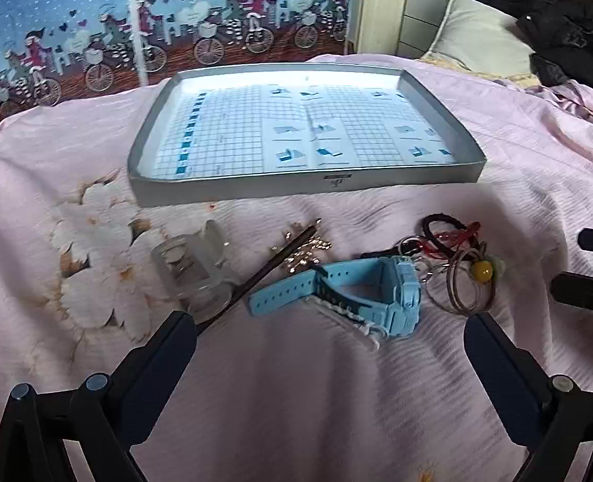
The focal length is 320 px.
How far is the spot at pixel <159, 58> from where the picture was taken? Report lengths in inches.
Maybe 31.7 in.
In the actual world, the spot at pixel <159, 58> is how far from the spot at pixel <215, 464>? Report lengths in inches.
Just about 40.4 in.
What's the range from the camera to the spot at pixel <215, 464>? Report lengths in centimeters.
I'd estimate 13.0 cm.
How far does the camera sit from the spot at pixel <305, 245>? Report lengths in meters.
Roughly 0.242 m from the viewpoint.
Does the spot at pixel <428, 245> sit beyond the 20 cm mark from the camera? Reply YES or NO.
YES.
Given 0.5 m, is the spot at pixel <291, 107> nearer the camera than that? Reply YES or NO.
YES.
